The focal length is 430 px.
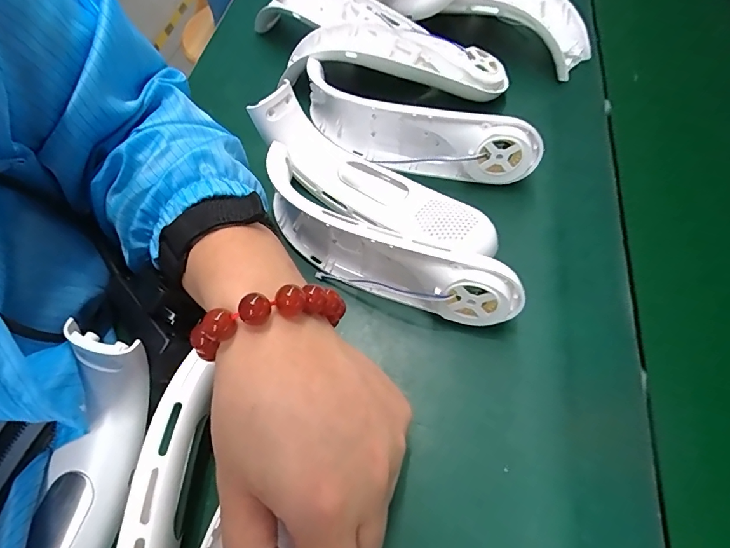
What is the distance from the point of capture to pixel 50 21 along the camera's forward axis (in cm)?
19.1

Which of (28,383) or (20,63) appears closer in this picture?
(28,383)

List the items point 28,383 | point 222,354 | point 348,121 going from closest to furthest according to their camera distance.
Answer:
point 28,383
point 222,354
point 348,121

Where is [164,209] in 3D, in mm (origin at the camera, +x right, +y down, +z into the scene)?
(-113, -36, 228)

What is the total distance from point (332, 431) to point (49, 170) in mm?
218

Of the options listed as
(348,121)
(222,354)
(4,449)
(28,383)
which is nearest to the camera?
(28,383)

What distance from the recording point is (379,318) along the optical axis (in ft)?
0.945

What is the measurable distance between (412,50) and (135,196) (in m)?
0.273

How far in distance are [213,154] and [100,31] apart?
85 mm

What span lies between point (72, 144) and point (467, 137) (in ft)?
0.835

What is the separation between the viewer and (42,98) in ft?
0.663

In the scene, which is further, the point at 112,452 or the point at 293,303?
the point at 112,452

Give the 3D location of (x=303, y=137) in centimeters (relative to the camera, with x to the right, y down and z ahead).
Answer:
(-5.0, -10.8, 33.3)

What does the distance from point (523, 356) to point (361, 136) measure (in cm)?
21.1

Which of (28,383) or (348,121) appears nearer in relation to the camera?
(28,383)

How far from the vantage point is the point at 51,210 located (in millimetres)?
243

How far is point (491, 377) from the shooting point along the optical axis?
27.0cm

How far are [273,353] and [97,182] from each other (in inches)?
6.38

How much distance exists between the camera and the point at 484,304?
25.7 cm

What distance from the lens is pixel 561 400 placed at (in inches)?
10.23

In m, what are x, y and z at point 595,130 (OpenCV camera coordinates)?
(0.186, -0.117, 0.371)

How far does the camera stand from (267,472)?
0.520 feet

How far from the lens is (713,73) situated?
0.606m
